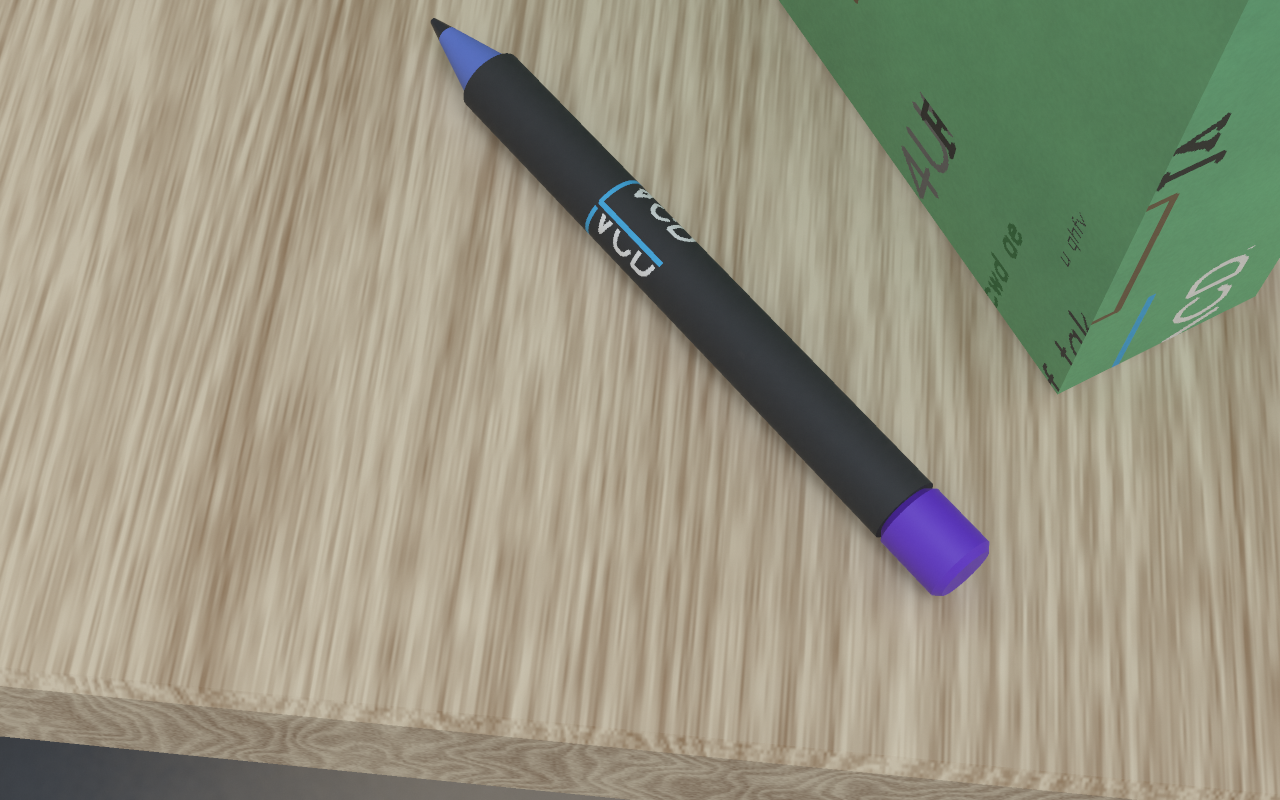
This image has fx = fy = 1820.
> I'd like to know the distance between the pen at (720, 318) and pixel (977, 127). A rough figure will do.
roughly 43 millimetres
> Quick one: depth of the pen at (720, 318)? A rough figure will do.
roughly 254 millimetres
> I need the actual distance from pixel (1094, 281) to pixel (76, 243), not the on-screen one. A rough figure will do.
roughly 146 millimetres
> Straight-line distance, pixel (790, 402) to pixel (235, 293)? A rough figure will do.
roughly 83 millimetres
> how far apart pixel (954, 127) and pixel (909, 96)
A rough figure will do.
roughly 12 millimetres
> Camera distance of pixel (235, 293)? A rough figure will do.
roughly 266 millimetres
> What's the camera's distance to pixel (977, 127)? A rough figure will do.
roughly 247 millimetres
